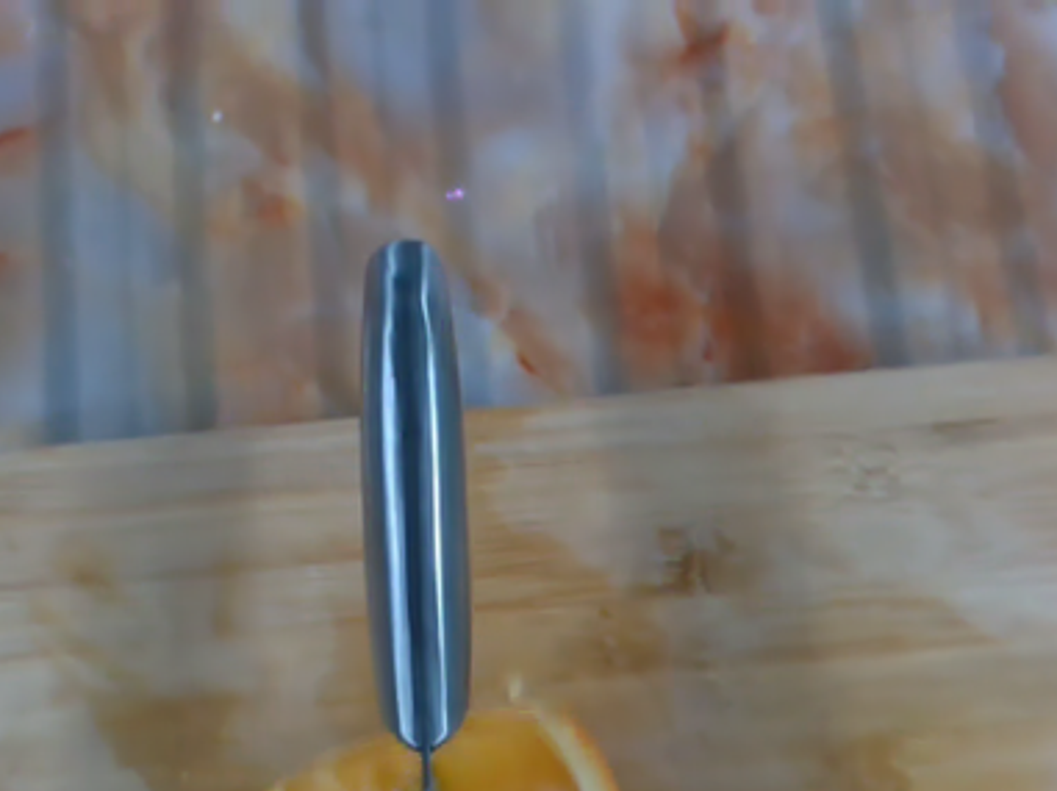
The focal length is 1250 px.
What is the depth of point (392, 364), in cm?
16.2
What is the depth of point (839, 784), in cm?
31.8
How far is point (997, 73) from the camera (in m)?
0.374
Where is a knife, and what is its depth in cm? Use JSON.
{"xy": [414, 500], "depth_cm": 16.2}
